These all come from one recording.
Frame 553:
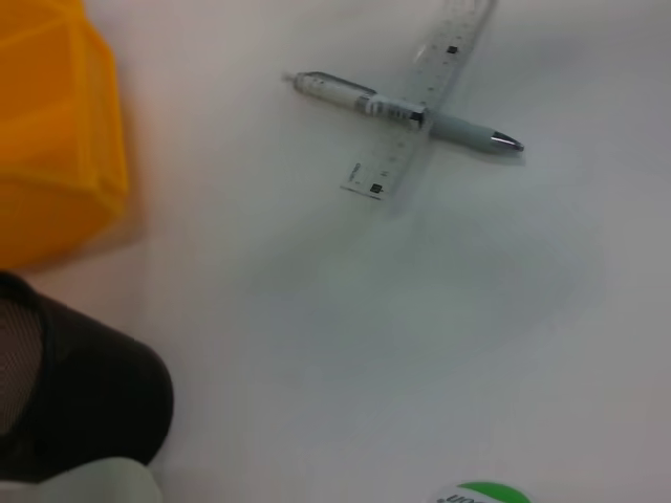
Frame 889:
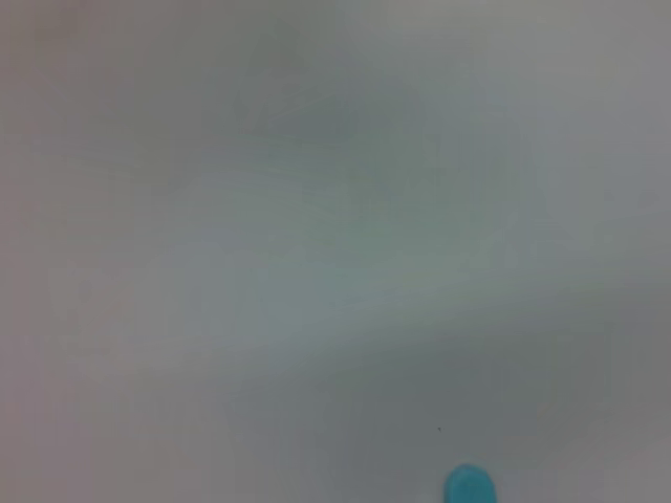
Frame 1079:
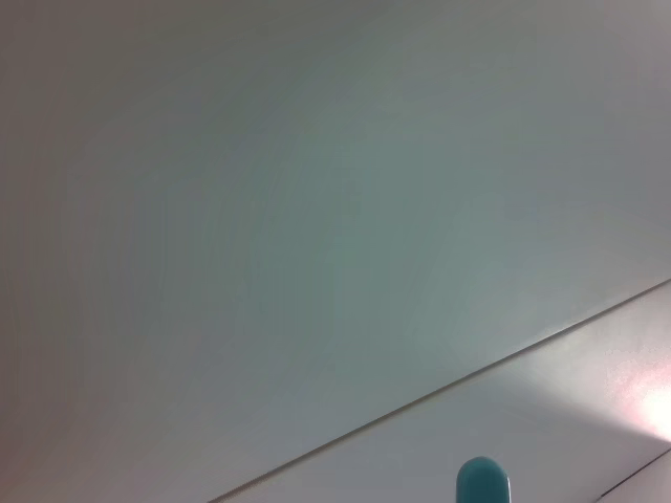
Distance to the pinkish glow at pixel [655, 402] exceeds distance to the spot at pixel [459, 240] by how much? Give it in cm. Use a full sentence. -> The front-to-back separation from the spot at pixel [459, 240] back to the pinkish glow at pixel [655, 402] is 37.5 cm.
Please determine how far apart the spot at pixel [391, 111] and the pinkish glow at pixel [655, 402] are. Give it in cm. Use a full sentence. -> distance from the spot at pixel [391, 111] to the pinkish glow at pixel [655, 402] is roughly 71.1 cm
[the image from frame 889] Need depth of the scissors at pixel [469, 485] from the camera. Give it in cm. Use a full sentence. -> The scissors at pixel [469, 485] lies at roughly 19.3 cm from the camera.
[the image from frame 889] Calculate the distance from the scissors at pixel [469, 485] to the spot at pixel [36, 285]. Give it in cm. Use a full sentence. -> Taking depth into account, the scissors at pixel [469, 485] and the spot at pixel [36, 285] are 15.0 cm apart.
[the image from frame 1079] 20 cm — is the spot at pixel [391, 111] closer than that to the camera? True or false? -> False
